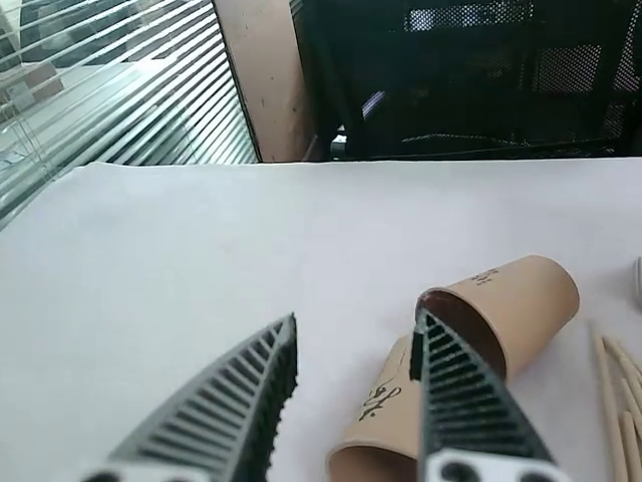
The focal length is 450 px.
- Distance from camera to the point at (500, 215): does it exceed 20 cm?
a) Yes
b) No
- a) Yes
- What's the depth of the point at (637, 27) in this frame?
a) 59.2 cm
b) 124.8 cm
- a) 59.2 cm
- How far into the scene is the point at (228, 15), counting from the camera?
a) 63.0 cm
b) 265.8 cm
c) 101.8 cm
d) 164.5 cm
- c) 101.8 cm
- So which is further, the point at (56, 397) or the point at (26, 86)?
a) the point at (56, 397)
b) the point at (26, 86)
- b) the point at (26, 86)
- what is distance of the point at (240, 441) to the camera
a) 4.2 cm
b) 8.6 cm
- b) 8.6 cm
- More than 60 cm between the camera and the point at (441, 282)?
a) No
b) Yes
- a) No
